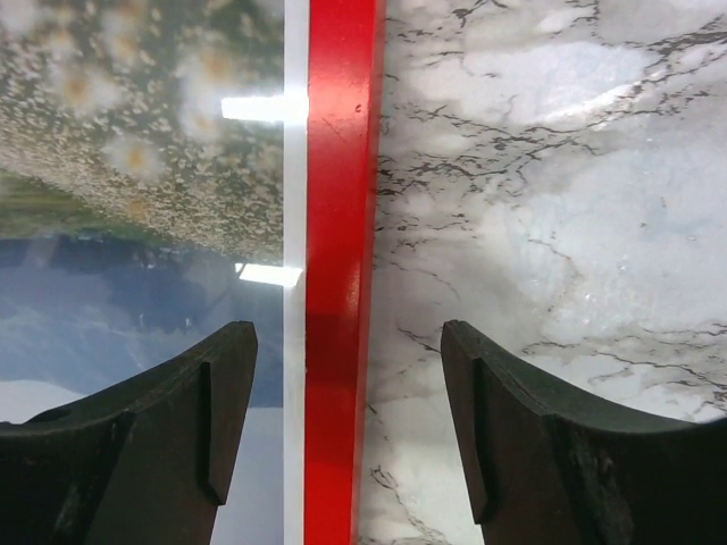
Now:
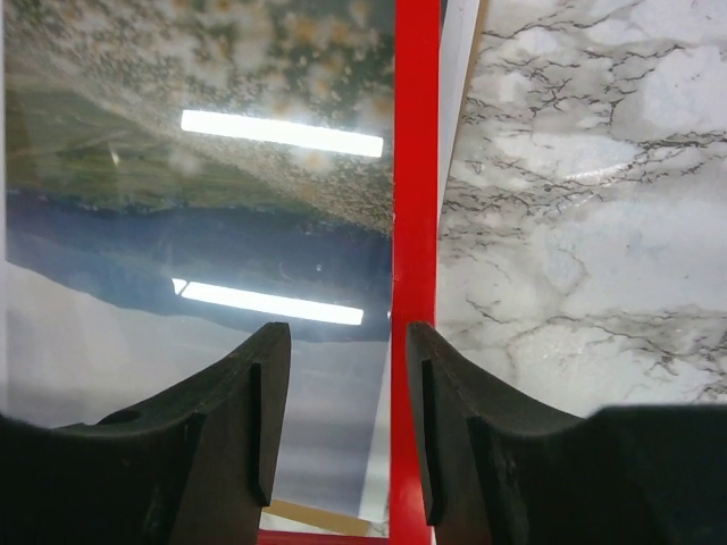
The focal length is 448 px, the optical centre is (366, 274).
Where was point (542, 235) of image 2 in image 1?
[500, 221]
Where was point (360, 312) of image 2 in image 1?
hidden
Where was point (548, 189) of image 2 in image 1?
[500, 145]
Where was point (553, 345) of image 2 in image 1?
hidden
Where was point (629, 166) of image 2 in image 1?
[637, 88]
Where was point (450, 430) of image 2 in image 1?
on the gripper
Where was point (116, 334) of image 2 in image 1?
out of view
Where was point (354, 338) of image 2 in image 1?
hidden
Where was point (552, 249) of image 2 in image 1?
[518, 242]
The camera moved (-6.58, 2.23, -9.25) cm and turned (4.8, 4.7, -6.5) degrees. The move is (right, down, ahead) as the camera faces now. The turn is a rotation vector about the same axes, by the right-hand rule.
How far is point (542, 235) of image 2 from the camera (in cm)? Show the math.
Same point in image 1: (500, 221)
Lens distortion: small
Corrected for the turn = (500, 221) rotated by (-4.8, -4.7, 6.5) degrees = (463, 272)
Disparity in x = 463 - 542 = -79 px
Pixels from centre = 463 - 366 = 97 px
Depth = (focal length × move right - pixels from centre × move ahead) / disparity = (448 × (-6.58) - 97 × (-9.25)) / (-79) = (-2947.84 - (-897.25)) / (-79) = -2050.59 / (-79) = 26.0 cm
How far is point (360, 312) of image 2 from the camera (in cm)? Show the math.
Same point in image 1: hidden, so can't triangulate
Depth by eye ≈ 27.1 cm
